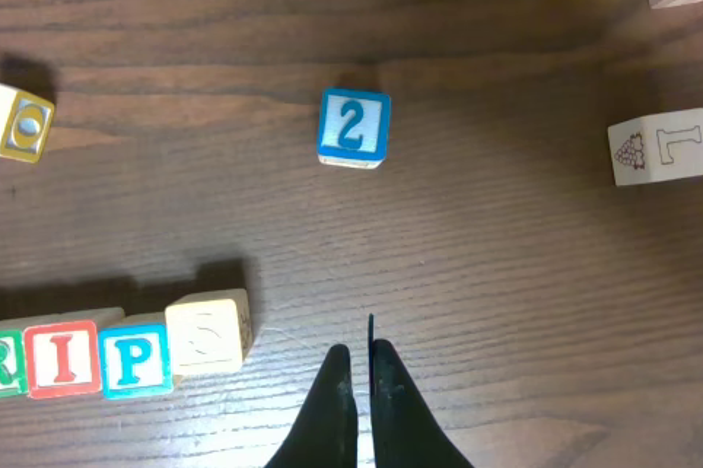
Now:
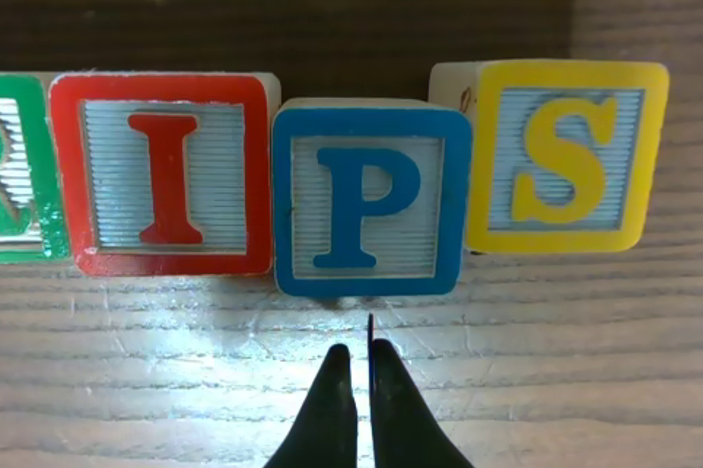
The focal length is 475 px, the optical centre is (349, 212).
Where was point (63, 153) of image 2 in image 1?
[27, 354]
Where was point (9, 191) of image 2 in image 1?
[8, 370]
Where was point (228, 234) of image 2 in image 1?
[84, 377]
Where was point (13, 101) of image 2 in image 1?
[12, 338]
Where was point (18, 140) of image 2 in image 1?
[12, 351]
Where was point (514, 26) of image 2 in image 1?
[220, 275]
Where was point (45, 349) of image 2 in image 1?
[22, 446]
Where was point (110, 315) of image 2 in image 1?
[53, 425]
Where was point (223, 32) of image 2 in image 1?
[100, 293]
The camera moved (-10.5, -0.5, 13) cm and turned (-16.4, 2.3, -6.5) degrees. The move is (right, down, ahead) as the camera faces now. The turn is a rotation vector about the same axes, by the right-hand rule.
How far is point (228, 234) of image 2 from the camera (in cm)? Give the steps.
Same point in image 1: (84, 377)
Lens distortion: small
Corrected for the turn = (84, 377) rotated by (16.4, -2.3, 6.5) degrees = (62, 206)
Disparity in x = 62 − 228 = -166 px
Pixels from centre = 62 − 349 = -287 px
Depth = (focal length × move right − pixels from centre × move ahead) / disparity = (475 × (-10.5) − (-287) × 13) / (-166) = (-4987.5 − (-3731)) / (-166) = -1256.5 / (-166) = 7.6 cm
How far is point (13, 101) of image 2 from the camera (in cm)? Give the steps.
Same point in image 1: (12, 338)
Lens distortion: small
Corrected for the turn = (12, 338) rotated by (16.4, -2.3, 6.5) degrees = (-14, 161)
Disparity in y = 161 − 101 = 60 px
Pixels from centre = 161 − 212 = -51 px
Depth = (focal length × move down − pixels from centre × move ahead) / disparity = (475 × (-0.5) − (-51) × 13) / 60 = (-237.5 − (-663)) / 60 = 425.5 / 60 = 7.1 cm
